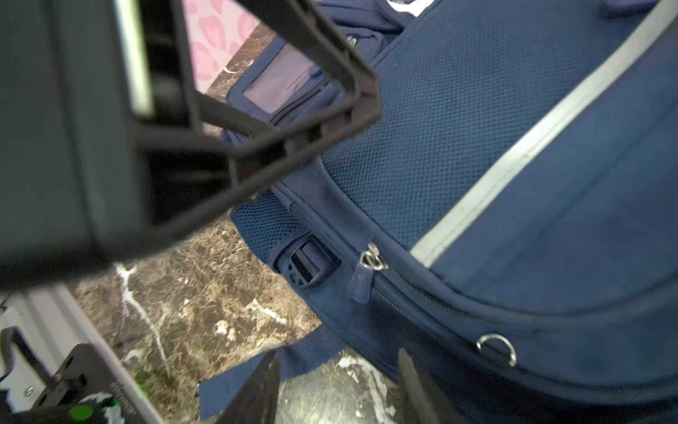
> Suppose you skip the strap at x=300, y=357 except when it is farther from the camera than the metal zip slider at x=370, y=262. Do you skip the strap at x=300, y=357?
No.
> To get the metal zip slider at x=370, y=262 sharp after focusing on the strap at x=300, y=357, would the focus have to move farther out?
No.
> If the photo were rotated 90 degrees clockwise, which would be further left: the metal zip slider at x=370, y=262 or the strap at x=300, y=357?
The strap.
